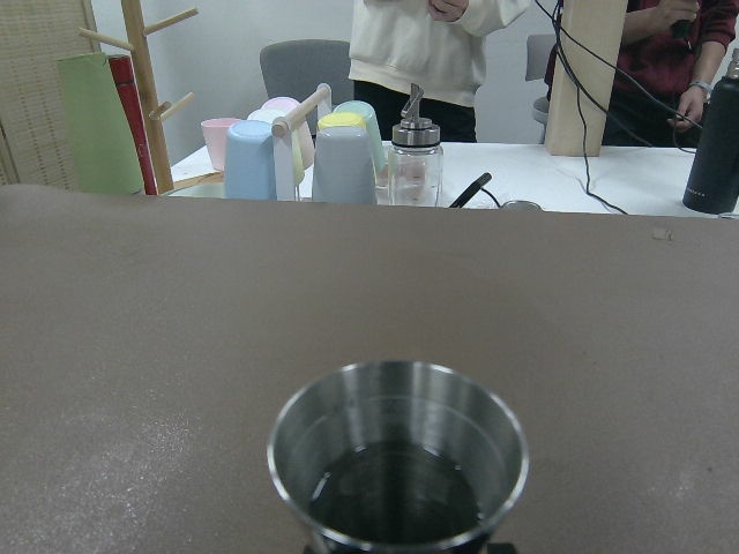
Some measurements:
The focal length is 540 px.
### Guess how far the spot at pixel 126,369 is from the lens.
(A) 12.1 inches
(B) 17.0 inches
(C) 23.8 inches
A

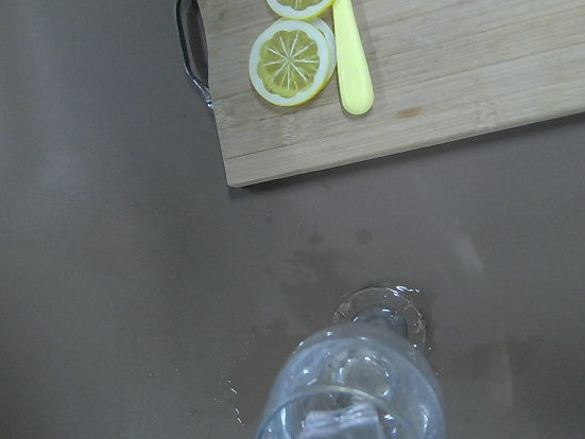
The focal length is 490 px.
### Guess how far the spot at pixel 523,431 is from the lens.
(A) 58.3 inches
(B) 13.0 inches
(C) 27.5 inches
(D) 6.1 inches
B

